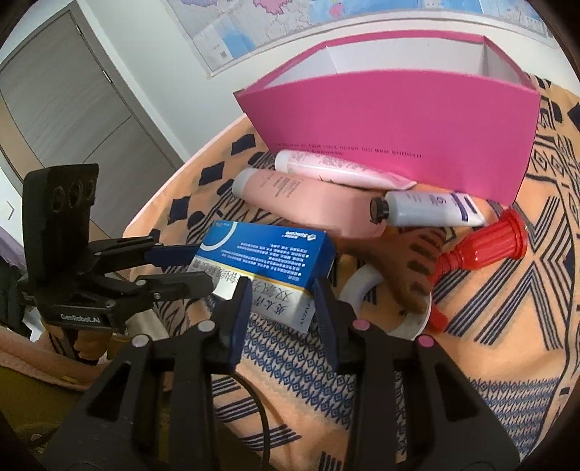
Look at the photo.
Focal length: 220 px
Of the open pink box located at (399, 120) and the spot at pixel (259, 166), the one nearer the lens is the open pink box located at (399, 120).
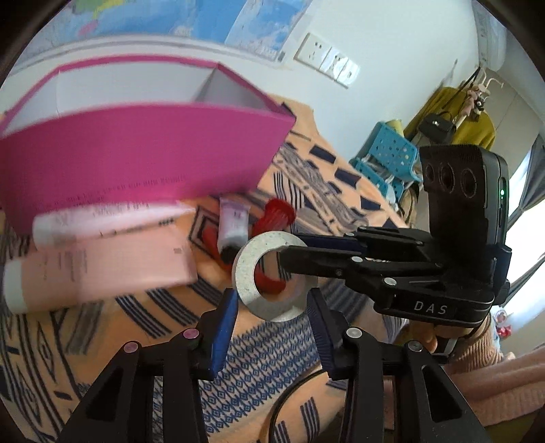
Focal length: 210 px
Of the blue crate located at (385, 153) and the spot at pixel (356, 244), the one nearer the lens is the spot at pixel (356, 244).
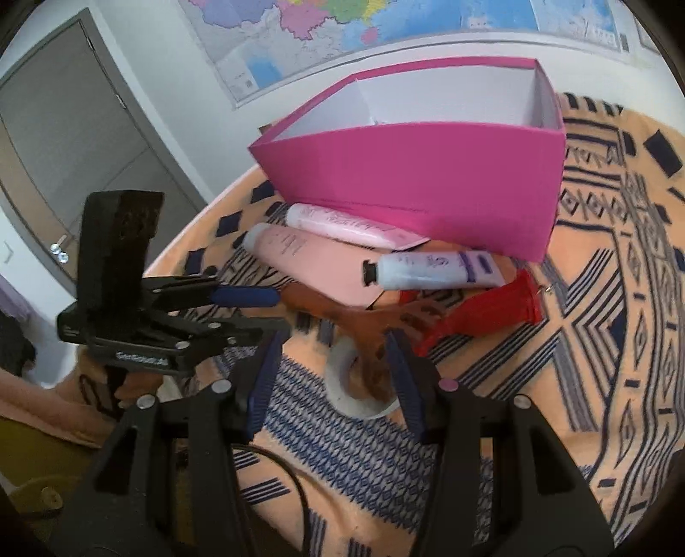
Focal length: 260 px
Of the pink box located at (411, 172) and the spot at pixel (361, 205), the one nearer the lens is the pink box located at (411, 172).
